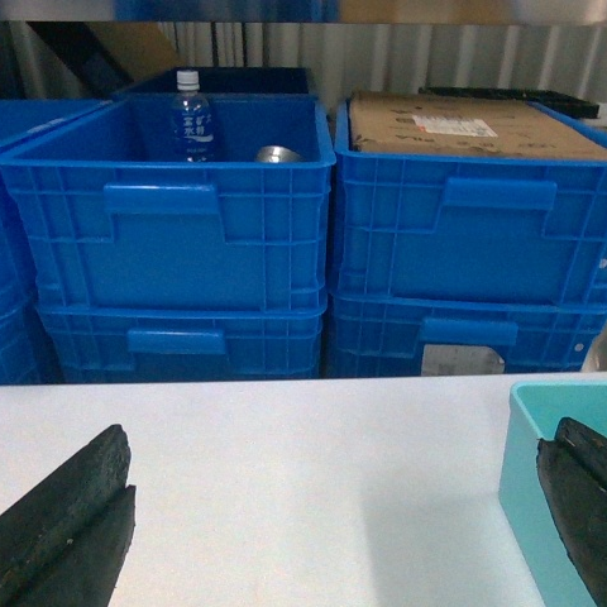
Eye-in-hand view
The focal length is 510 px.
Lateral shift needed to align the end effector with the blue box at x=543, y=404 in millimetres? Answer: 170 millimeters to the right
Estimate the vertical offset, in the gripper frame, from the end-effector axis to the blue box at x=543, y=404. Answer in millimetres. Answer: 172 millimeters down
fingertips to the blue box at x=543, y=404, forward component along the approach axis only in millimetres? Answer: 209 millimeters
